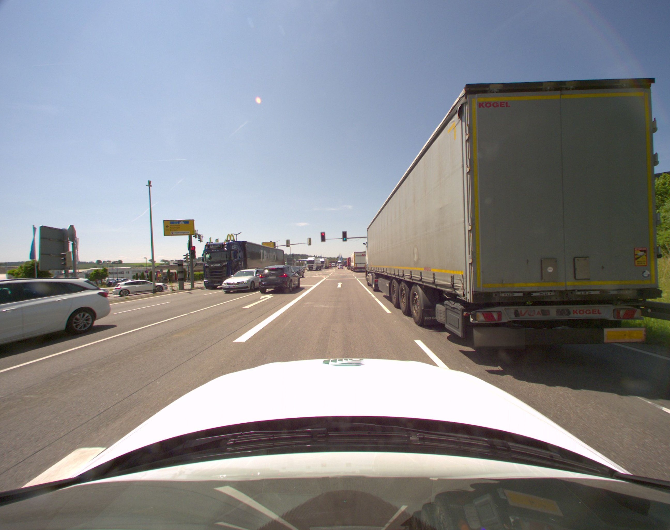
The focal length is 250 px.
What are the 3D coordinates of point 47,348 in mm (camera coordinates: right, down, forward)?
(-6123, 1750, 5246)

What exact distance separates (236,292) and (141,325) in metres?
9.70

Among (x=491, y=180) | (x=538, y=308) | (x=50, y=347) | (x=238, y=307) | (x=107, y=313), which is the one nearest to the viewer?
(x=491, y=180)

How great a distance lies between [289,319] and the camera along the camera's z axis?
7.27m

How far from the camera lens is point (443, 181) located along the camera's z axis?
427 cm

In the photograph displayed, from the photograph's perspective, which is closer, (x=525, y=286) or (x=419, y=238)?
(x=525, y=286)

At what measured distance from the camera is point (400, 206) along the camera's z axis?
7.43 meters

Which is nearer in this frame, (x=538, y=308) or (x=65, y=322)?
(x=538, y=308)

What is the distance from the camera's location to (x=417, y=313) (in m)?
6.19

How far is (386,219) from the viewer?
384 inches

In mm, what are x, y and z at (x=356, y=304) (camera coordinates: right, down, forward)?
(679, 1603, 9981)

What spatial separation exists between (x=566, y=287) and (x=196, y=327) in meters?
7.29

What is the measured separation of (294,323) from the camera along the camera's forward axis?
6.93m

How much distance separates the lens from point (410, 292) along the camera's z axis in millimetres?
6899

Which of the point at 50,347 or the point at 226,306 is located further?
the point at 226,306

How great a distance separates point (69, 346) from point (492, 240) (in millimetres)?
7982

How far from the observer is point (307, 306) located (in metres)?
9.48

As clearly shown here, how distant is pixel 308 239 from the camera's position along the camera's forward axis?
44533 millimetres

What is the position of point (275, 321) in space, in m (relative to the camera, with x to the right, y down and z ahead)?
(-1.78, 1.59, 6.99)

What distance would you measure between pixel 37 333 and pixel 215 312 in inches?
151

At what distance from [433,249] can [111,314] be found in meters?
8.95

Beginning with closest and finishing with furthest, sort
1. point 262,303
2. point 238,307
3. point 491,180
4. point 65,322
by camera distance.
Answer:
point 491,180 < point 65,322 < point 238,307 < point 262,303

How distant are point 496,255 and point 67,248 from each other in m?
25.5
